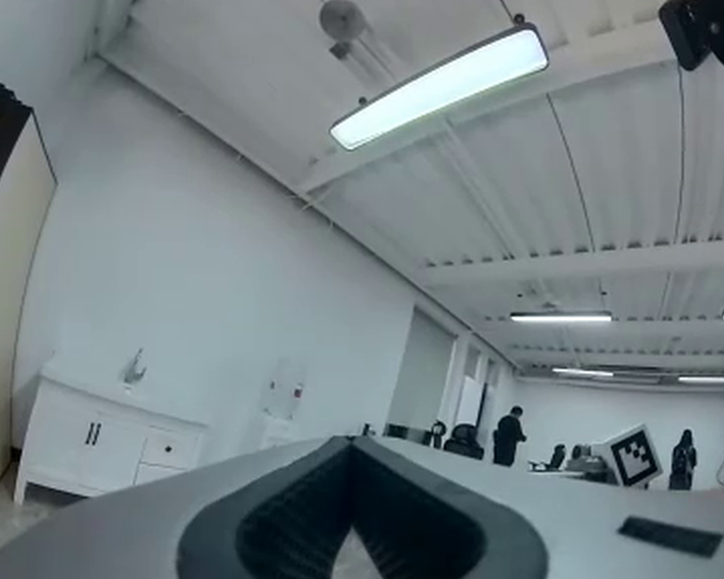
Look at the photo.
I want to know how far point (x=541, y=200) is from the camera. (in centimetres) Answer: 220 centimetres
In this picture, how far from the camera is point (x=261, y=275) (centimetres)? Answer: 254 centimetres
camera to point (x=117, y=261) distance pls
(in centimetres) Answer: 174 centimetres
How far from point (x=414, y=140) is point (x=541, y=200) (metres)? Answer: 1.20 metres
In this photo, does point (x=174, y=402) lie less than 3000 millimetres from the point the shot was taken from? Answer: yes
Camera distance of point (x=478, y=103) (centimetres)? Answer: 143 centimetres
